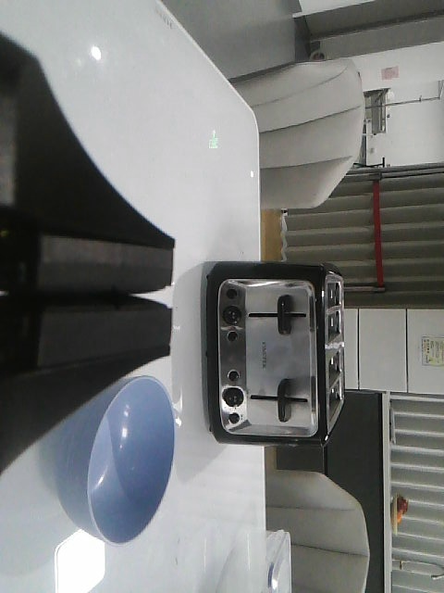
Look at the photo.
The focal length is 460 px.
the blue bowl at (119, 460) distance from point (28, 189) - 41.9 centimetres
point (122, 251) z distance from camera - 9.1 centimetres
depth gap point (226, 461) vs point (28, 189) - 66.2 centimetres
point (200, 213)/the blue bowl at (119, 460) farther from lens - Point (200, 213)
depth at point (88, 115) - 41.7 centimetres
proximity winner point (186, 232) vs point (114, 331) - Point (114, 331)
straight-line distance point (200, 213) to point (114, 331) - 57.6 centimetres
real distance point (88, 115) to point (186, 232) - 21.3 centimetres
